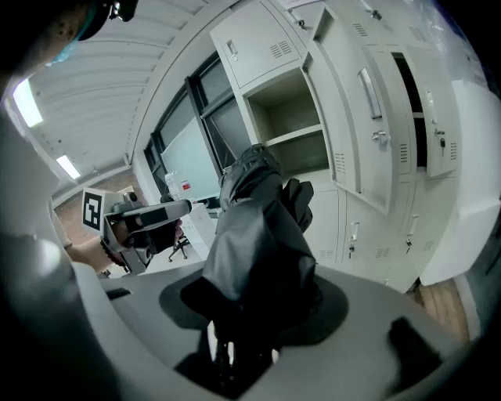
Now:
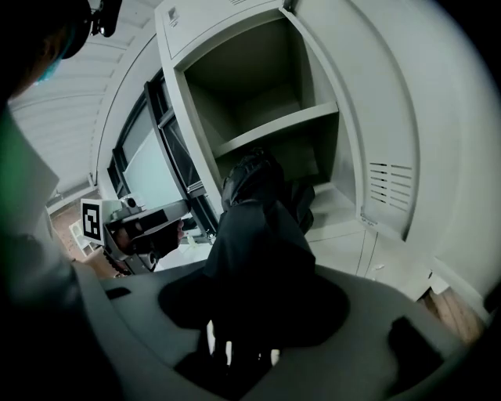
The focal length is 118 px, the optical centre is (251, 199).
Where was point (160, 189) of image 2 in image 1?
[198, 169]
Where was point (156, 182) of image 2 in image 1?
[194, 163]
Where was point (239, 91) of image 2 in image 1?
[274, 103]
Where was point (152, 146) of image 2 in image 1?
[192, 132]
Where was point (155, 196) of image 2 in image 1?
[192, 176]
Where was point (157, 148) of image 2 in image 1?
[199, 134]
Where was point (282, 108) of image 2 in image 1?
[304, 115]
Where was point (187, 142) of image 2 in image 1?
[251, 138]
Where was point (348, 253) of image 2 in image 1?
[329, 204]
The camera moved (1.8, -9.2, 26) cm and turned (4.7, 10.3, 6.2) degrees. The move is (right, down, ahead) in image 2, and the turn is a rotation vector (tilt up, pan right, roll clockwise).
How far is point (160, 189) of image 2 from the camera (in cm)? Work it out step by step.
In image 1: (198, 169)
Lens distortion: too large to triangulate
Depth ≈ 140.2 cm
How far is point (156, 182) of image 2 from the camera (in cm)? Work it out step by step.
In image 1: (194, 163)
Lens distortion: too large to triangulate
Depth ≈ 138.0 cm
